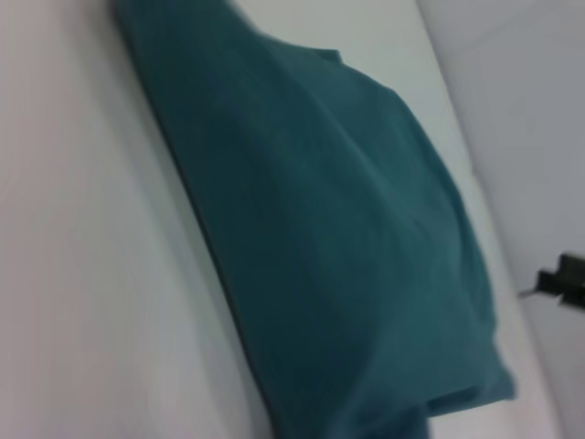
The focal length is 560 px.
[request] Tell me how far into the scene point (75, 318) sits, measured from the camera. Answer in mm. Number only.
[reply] 165
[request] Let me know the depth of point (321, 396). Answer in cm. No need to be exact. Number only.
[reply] 21
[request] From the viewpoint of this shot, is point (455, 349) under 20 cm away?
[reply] No.
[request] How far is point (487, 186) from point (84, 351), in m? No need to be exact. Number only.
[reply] 0.72
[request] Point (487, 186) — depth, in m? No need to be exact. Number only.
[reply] 0.79
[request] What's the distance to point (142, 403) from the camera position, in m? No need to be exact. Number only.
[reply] 0.17
